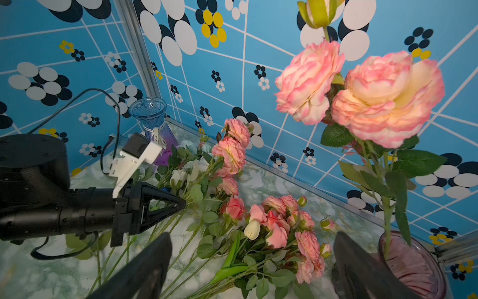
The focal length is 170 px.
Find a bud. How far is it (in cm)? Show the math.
Position in the image: (317, 10)
Edge pixels: (300, 14), (335, 14)
Size in pixels = 335 − 300 = 35 px
Actual size ≈ 2.9 cm
Distance = focal length × actual size / size in pixels = 170 × 2.9 / 35 = 14.1 cm
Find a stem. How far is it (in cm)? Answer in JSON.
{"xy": [98, 276], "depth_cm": 39.1}
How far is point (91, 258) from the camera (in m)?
0.415
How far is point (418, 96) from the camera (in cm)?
12.2
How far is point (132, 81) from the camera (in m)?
0.670
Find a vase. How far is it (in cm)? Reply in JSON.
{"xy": [148, 108], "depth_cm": 51.3}
